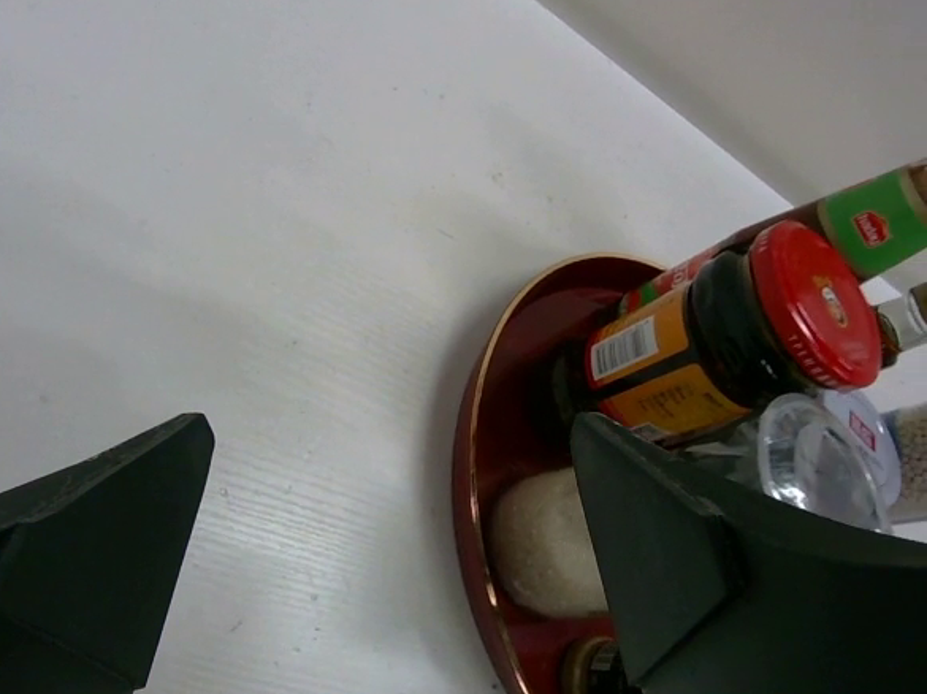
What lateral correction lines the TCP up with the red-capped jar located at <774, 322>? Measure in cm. right 12.9 centimetres
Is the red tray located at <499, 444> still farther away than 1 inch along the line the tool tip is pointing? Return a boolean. true
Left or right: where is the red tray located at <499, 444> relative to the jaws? right
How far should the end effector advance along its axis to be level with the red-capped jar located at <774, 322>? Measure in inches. ~2.3 inches
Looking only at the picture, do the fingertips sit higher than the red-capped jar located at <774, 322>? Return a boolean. false
